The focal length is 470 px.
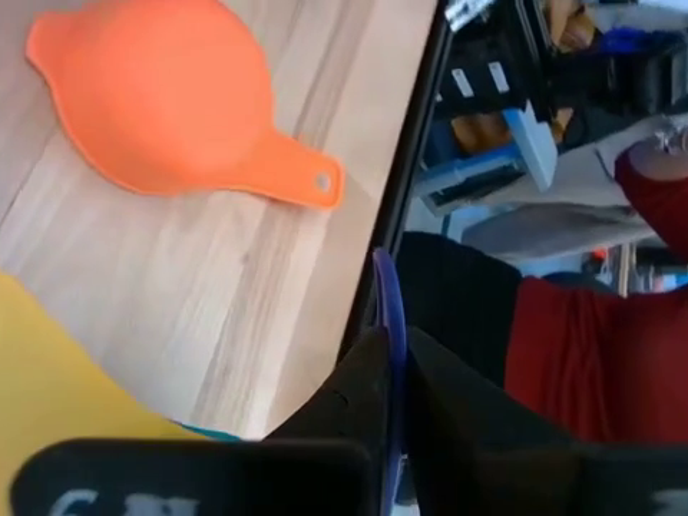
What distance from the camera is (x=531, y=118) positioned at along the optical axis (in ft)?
2.408

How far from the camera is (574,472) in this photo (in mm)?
36

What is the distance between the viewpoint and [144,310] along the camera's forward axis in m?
0.177

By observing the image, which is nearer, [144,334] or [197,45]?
[197,45]

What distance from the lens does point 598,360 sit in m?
0.584

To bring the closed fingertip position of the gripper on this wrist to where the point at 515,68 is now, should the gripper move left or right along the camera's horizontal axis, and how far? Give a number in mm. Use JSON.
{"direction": "right", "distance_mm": 187}

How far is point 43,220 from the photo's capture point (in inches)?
5.83

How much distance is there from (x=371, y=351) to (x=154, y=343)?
12.3 cm

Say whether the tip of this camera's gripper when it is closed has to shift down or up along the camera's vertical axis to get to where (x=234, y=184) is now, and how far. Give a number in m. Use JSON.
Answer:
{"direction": "up", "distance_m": 0.053}

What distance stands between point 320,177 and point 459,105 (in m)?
0.427

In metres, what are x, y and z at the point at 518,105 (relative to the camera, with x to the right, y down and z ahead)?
(0.219, -0.192, 0.583)

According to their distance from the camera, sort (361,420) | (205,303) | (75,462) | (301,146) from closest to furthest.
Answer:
(75,462), (361,420), (205,303), (301,146)

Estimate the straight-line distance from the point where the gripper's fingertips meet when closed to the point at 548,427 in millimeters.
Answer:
51

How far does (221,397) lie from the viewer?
0.688ft

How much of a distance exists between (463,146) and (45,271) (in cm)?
101.1

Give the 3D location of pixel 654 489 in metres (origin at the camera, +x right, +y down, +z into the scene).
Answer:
(0.024, 0.018, 0.035)

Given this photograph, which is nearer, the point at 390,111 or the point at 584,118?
the point at 390,111

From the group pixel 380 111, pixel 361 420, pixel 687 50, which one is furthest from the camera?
pixel 687 50

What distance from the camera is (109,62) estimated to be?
13.5 cm

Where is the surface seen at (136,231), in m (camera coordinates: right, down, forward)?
(-0.078, -0.010, 0.174)

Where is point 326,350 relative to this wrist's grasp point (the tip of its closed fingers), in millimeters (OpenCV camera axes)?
(-21, 34, 163)

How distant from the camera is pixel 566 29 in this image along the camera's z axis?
992mm

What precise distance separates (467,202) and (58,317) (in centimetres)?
100.6

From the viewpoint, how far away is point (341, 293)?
28.4 centimetres

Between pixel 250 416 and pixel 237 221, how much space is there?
9.4cm

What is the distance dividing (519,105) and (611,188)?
464 millimetres
